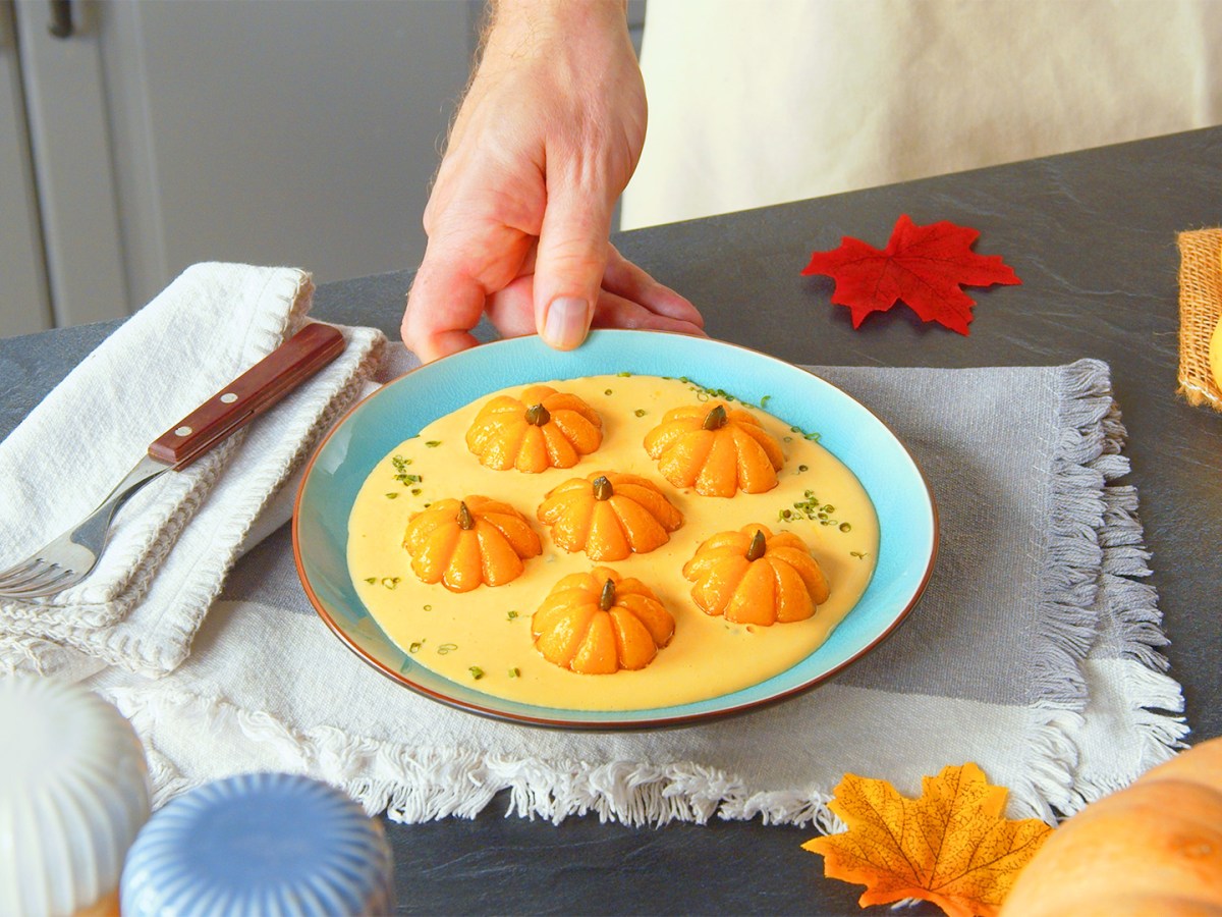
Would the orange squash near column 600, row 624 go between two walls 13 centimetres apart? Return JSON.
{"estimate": true}
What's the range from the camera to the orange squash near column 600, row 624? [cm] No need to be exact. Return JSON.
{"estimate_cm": 69}
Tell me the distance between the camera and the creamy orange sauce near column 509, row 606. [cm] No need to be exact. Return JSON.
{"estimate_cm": 73}
